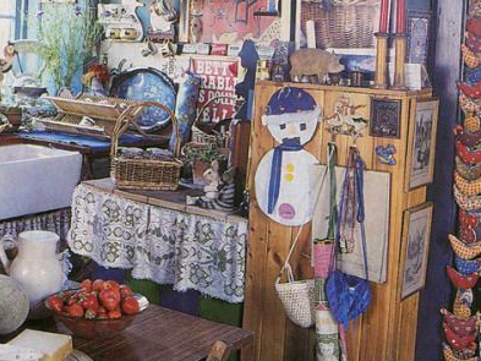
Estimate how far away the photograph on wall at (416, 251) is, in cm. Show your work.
Edge pixels: (419, 206), (410, 296)
Actual size ≈ 30.5 cm
Size in the image = √((419 - 410)² + (296 - 206)²) = 90 px
Focal length ≈ 830 px
Distance = focal length · actual size / size in the image = 830 · 30.5 / 90 = 281.3 cm
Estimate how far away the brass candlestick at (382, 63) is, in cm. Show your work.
Edge pixels: (381, 32), (381, 89)
Actual size ≈ 18.8 cm
Size in the image = 89 - 32 = 57 px
Distance = focal length · actual size / size in the image = 830 · 18.8 / 57 = 273.8 cm
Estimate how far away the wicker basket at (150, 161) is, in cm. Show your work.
Edge pixels: (146, 101), (146, 191)
Actual size ≈ 37.2 cm
Size in the image = 191 - 101 = 90 px
Distance = focal length · actual size / size in the image = 830 · 37.2 / 90 = 343.1 cm
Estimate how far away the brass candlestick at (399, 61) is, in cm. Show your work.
Edge pixels: (400, 32), (398, 89)
Actual size ≈ 19.1 cm
Size in the image = √((400 - 398)² + (89 - 32)²) = 57 px
Distance = focal length · actual size / size in the image = 830 · 19.1 / 57 = 278.1 cm
